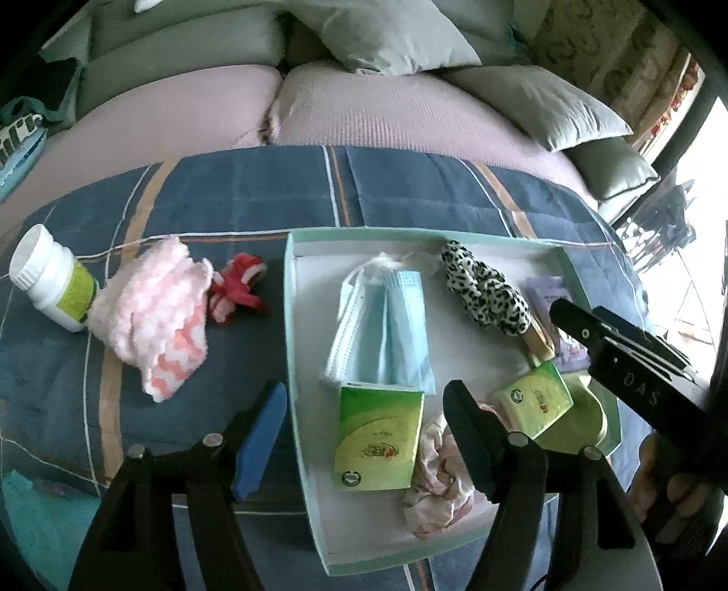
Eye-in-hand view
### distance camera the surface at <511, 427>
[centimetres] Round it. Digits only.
16

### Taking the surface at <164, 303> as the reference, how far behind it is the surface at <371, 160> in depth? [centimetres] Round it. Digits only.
15

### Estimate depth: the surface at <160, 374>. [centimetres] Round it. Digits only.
14

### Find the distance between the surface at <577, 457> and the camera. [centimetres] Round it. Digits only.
6

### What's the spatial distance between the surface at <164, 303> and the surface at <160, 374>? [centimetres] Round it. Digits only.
5

